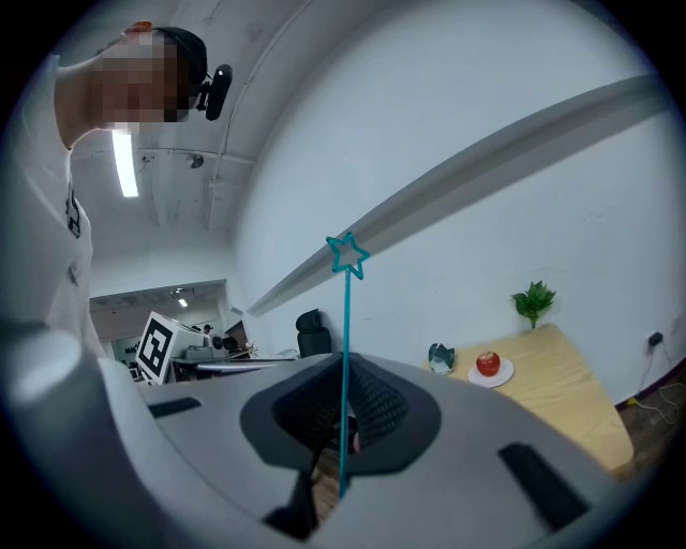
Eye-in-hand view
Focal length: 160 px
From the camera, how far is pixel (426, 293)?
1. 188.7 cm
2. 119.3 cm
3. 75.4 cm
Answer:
3. 75.4 cm
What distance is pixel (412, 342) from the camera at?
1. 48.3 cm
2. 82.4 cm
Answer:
2. 82.4 cm
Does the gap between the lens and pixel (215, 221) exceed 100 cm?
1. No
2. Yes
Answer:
2. Yes
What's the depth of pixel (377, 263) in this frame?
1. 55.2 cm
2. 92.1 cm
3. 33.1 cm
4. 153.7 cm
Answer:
2. 92.1 cm
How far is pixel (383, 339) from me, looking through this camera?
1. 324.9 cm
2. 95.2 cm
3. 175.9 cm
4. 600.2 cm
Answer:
2. 95.2 cm
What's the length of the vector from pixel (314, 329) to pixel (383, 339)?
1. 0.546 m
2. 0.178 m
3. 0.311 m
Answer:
1. 0.546 m
